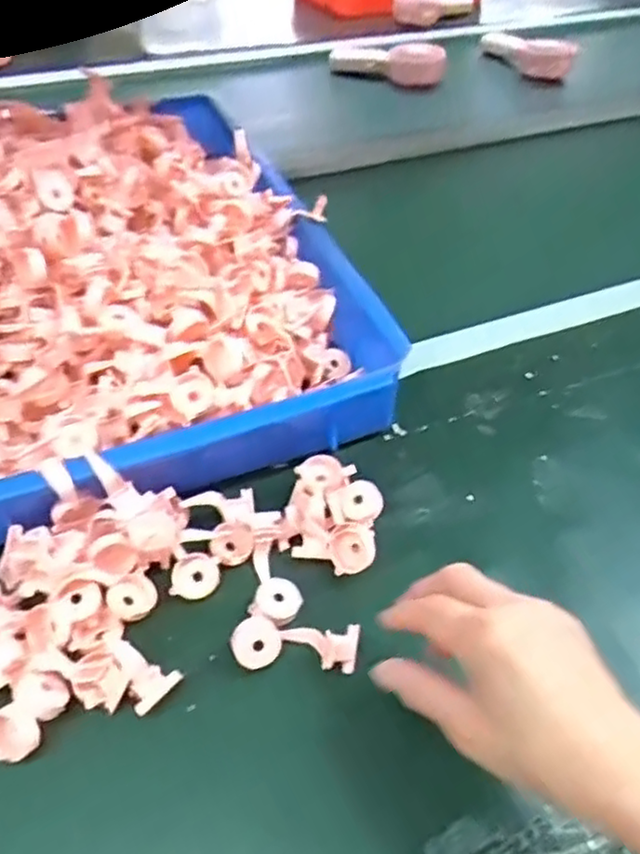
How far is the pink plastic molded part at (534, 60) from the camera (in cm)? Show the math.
Endpoints: (480, 44), (576, 56)
Real size ~ 16.4 cm
Size in the image = sqrt((576 - 480)**2 + (56 - 44)**2) = 97 px
Focal length ~ 680 px
Distance from the camera = focal length * real size / size in the image = 680 * 16.4 / 97 = 115.0 cm
